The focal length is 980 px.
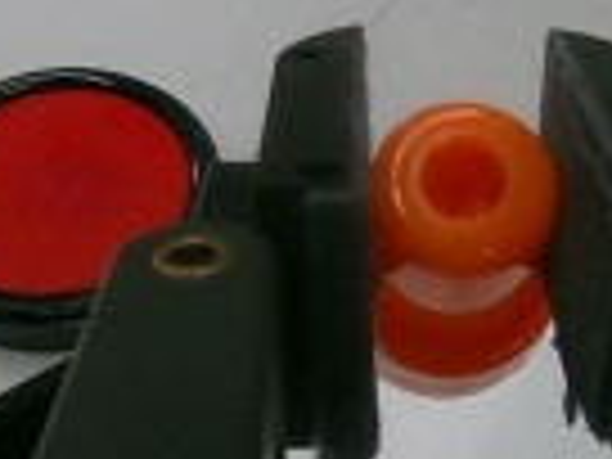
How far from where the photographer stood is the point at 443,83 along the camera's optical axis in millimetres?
252

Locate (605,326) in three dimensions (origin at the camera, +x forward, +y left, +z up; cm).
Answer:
(8.7, -2.7, -0.9)

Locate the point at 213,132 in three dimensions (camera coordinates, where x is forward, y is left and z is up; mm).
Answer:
(240, 22, 24)

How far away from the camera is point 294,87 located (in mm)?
99

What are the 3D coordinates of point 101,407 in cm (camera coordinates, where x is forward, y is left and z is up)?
(6.3, 1.3, -1.1)

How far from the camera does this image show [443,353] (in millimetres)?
108

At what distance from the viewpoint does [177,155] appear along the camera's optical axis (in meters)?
0.22

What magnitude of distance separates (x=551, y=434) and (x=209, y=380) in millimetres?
147

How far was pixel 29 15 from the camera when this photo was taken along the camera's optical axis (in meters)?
0.26

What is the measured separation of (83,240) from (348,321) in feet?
0.43

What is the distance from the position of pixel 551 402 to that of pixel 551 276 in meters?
0.10

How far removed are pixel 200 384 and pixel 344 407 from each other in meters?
0.03

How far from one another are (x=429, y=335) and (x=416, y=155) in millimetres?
20

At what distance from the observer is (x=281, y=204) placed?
0.08 metres

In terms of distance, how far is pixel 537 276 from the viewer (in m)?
0.11

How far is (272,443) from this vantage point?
65 millimetres

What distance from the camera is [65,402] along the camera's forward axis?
0.210ft
